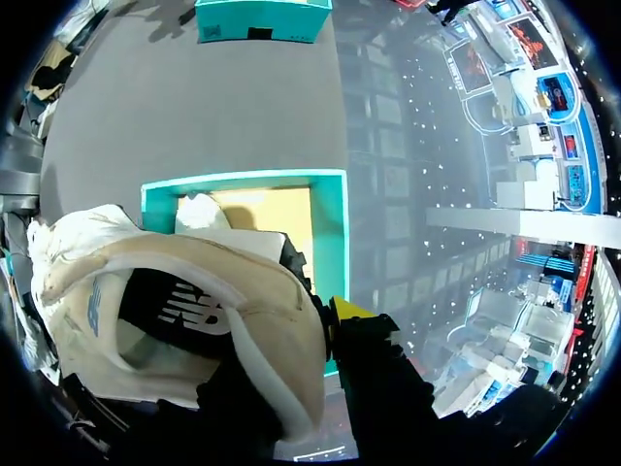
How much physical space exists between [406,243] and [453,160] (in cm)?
35.7

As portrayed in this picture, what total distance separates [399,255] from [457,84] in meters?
0.805

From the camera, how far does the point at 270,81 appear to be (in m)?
0.375

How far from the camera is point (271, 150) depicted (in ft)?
1.287

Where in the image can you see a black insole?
(184, 305)

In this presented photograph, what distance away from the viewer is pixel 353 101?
0.440 metres

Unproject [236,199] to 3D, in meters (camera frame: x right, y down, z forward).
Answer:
(-0.151, -0.047, 0.373)

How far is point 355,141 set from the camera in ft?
1.468

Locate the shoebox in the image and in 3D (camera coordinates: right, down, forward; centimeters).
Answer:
(330, 233), at (2.5, 1.6, 34.3)

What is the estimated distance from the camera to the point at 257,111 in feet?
1.232

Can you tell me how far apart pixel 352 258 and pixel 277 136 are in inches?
12.52

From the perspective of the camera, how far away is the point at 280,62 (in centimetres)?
37.6

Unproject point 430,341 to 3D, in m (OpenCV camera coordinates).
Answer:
(0.448, 0.456, 0.613)

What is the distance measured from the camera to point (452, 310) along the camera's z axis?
63.7 centimetres

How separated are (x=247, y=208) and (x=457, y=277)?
2.431 ft

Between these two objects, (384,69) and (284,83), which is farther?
(384,69)

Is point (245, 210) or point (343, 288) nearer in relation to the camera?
point (343, 288)

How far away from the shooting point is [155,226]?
0.241 m

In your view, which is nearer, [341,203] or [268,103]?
[341,203]
